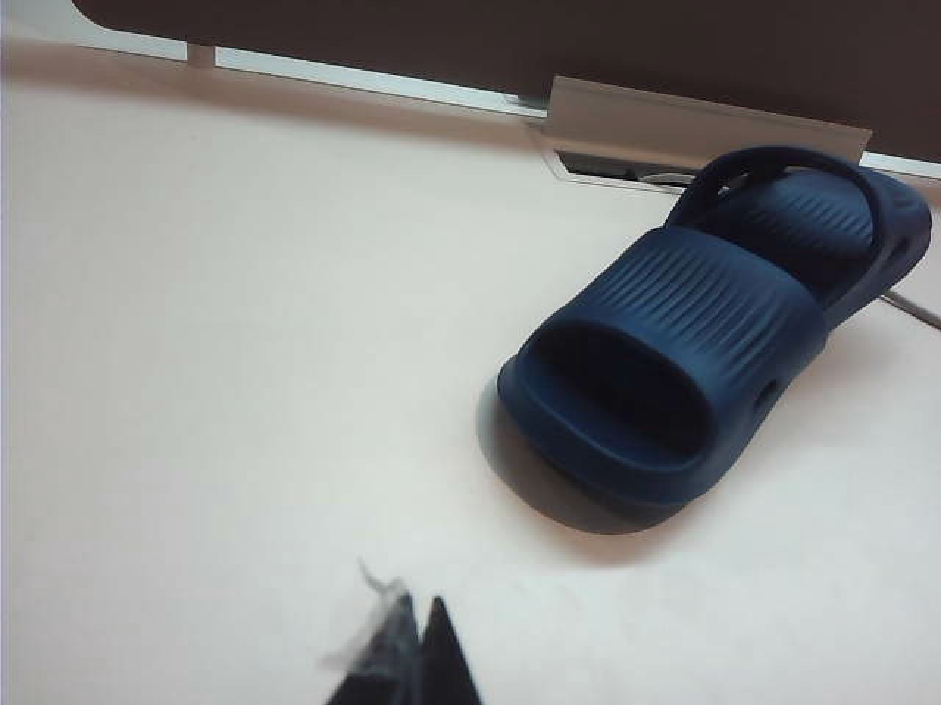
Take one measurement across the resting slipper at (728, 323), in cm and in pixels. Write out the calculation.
Actual size ≈ 10.1 cm
Edge pixels: (637, 241), (790, 379)
Size in pixels = sqrt((790 - 637)^2 + (379 - 241)^2) = 206 px
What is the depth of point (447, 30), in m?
0.61
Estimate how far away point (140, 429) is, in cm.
26.8
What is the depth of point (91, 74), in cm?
54.6
